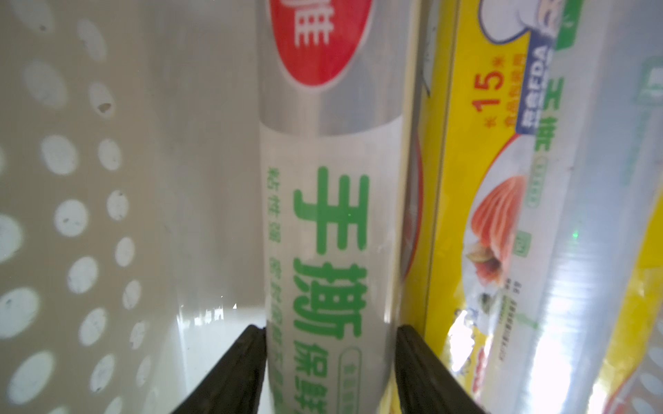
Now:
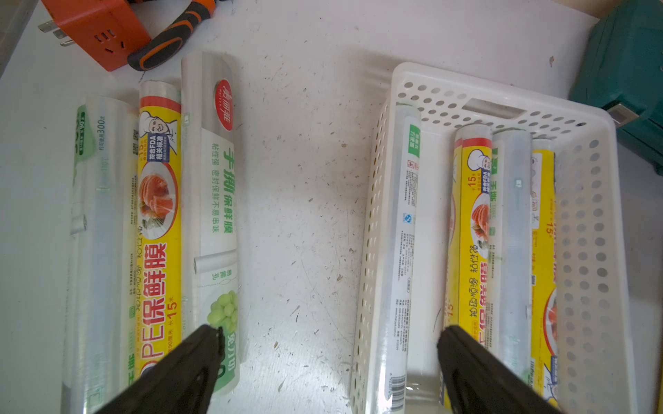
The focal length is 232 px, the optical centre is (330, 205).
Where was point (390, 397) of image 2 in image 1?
out of view
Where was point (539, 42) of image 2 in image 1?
out of view
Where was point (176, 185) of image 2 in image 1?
out of view
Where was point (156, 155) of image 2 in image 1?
out of view
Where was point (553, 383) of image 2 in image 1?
out of view
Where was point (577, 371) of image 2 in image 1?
out of view
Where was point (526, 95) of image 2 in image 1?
out of view
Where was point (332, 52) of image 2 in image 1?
out of view
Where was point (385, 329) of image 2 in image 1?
out of view
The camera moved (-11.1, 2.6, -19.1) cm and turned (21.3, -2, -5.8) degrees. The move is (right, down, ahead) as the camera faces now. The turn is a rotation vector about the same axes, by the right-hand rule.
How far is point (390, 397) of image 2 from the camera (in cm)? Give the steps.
In image 1: out of view, so can't triangulate
Estimated depth: about 19.8 cm
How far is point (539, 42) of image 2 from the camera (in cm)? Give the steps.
In image 1: out of view, so can't triangulate
Estimated depth: about 35.9 cm
